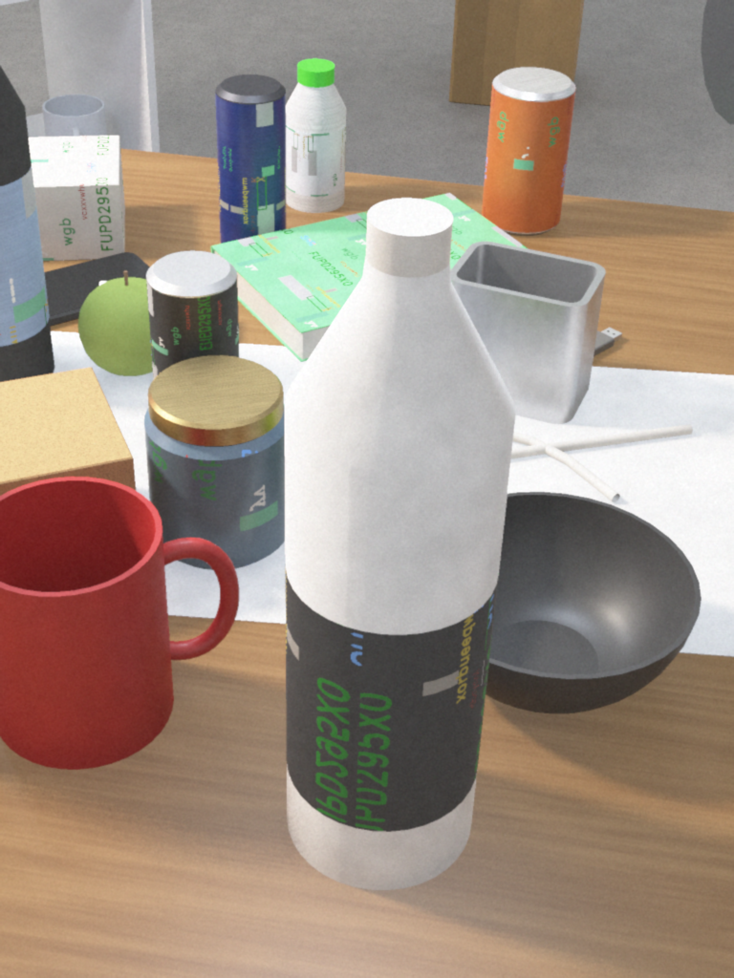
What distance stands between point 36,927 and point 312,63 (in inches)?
30.25

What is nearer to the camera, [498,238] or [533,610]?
[533,610]

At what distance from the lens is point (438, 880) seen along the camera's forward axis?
2.147 ft

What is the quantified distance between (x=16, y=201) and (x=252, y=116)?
0.237m

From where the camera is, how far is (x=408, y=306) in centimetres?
50.3

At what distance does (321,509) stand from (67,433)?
293mm

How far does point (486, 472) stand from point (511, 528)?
277mm

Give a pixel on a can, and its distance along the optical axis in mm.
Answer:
(250, 156), 1086 mm

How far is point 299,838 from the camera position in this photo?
2.161 feet

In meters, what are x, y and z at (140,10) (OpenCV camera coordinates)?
(-0.291, -0.613, 1.836)

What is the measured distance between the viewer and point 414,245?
0.491m

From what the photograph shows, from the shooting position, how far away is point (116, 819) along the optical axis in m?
0.677

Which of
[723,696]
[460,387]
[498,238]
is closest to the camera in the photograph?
[460,387]

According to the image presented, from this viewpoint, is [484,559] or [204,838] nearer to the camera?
[484,559]

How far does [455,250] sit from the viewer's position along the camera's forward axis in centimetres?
110.9

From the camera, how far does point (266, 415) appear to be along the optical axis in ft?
2.552

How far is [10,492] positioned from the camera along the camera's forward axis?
697 millimetres

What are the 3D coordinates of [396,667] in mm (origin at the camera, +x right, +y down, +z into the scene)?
(12, 70, 567)
